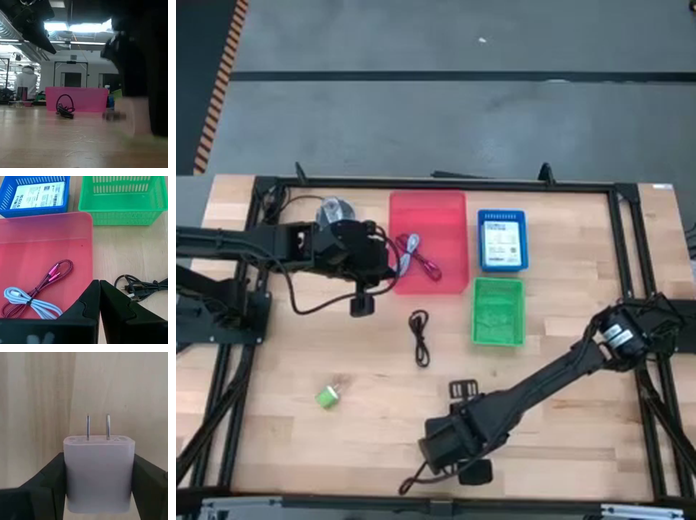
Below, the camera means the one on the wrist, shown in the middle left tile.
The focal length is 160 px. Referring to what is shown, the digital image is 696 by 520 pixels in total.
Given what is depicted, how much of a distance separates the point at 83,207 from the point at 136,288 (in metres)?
0.17

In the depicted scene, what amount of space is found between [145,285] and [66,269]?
139 mm

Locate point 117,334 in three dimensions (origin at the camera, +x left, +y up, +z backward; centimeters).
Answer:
(-1.4, -3.2, -6.6)

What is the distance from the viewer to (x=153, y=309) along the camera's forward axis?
0.808 feet

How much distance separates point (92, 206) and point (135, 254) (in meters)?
0.15

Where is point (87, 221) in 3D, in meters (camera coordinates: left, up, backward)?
(-0.005, 0.067, -0.280)

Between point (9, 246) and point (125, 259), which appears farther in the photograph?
point (9, 246)

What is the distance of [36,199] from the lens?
0.34 m

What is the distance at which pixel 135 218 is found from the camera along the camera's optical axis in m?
0.29

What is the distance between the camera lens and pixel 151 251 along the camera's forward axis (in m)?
0.29

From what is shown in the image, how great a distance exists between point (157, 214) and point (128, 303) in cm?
24.8

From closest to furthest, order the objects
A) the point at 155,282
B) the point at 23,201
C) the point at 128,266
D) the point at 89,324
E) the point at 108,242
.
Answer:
the point at 89,324 → the point at 155,282 → the point at 128,266 → the point at 108,242 → the point at 23,201

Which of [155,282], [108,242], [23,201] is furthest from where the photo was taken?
[23,201]

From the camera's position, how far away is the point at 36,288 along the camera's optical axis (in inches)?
10.75

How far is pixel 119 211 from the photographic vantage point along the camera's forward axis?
10.66 inches

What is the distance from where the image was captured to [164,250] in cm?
28.9

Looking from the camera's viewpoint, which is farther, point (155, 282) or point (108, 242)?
point (108, 242)

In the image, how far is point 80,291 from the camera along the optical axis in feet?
0.90

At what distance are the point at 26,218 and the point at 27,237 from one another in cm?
5.0

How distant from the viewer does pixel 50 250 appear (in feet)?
1.04

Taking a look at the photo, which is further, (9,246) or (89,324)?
(9,246)

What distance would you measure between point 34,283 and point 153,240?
0.24 meters

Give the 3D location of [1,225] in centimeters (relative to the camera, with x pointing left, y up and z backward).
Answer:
(15.8, 6.6, -29.6)
